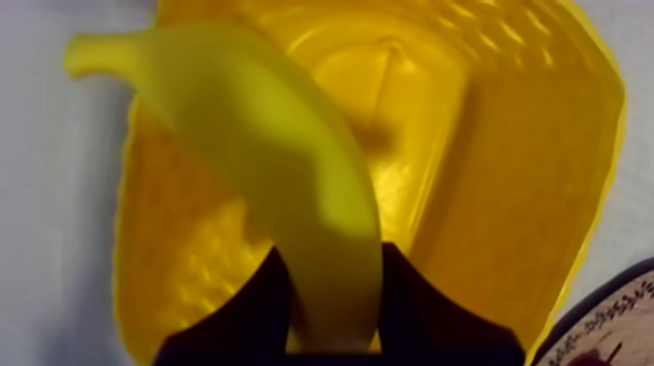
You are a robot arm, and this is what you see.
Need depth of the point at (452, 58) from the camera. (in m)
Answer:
0.200 m
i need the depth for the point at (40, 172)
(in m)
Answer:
0.250 m
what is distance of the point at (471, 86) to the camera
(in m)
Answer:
0.201 m
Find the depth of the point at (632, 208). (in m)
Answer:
0.234 m
